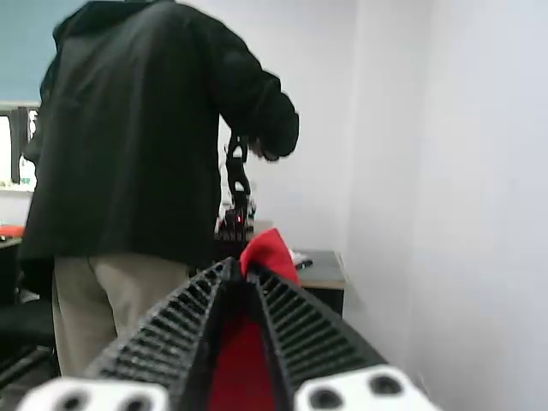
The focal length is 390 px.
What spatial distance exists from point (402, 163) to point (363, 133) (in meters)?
0.150

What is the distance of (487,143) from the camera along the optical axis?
2.467ft

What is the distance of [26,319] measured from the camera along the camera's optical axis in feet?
4.328

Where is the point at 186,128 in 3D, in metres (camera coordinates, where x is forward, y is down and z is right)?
(0.670, -0.123, -0.142)

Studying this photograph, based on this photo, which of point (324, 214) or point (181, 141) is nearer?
point (181, 141)

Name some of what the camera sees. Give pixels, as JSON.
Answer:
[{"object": "red shirt", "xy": [270, 252]}]

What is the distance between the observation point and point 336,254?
1288mm

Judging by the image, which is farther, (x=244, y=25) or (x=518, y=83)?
(x=244, y=25)

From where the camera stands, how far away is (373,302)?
3.975 ft

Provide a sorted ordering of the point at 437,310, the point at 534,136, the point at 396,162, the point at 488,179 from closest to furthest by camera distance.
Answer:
the point at 534,136, the point at 488,179, the point at 437,310, the point at 396,162

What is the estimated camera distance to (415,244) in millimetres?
1099

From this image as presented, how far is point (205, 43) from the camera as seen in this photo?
680 millimetres

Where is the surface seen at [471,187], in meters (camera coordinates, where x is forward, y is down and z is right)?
(0.813, -0.028, 0.421)

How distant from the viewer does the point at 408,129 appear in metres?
1.100

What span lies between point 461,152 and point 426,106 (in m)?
0.219

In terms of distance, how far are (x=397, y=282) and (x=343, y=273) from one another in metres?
0.178

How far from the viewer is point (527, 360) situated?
64.6cm

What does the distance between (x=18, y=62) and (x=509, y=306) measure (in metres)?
2.255
